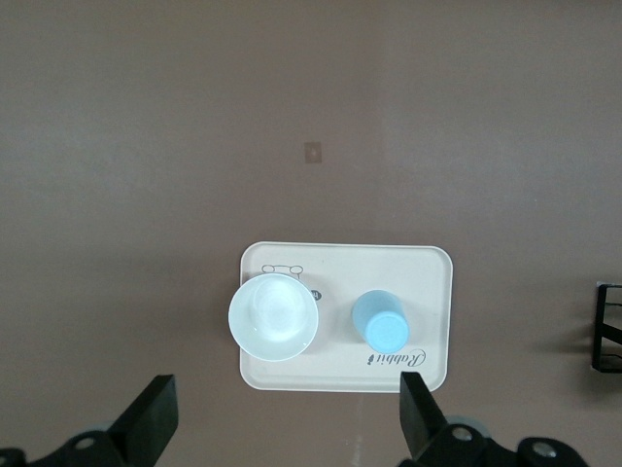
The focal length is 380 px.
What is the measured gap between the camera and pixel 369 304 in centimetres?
51.3

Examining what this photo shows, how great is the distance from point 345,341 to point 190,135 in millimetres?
375

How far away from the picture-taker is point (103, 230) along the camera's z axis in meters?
0.55

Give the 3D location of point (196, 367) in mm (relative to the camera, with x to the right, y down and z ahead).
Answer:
(-176, 194, 564)

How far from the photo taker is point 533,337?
1.844 feet

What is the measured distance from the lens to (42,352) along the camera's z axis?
0.56m

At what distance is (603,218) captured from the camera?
1.797 ft

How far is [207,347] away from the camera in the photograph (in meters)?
0.56

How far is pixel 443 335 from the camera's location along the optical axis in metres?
0.56

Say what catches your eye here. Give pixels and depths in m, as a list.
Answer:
- cup (379, 320): 0.472 m

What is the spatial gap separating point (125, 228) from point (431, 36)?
0.52 metres

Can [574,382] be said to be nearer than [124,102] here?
No

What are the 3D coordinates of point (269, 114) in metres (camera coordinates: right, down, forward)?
(-0.063, -0.175, 0.535)

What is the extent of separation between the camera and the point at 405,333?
47.6cm

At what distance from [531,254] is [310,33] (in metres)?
0.45

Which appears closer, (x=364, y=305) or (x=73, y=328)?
(x=364, y=305)

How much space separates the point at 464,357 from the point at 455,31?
473 millimetres
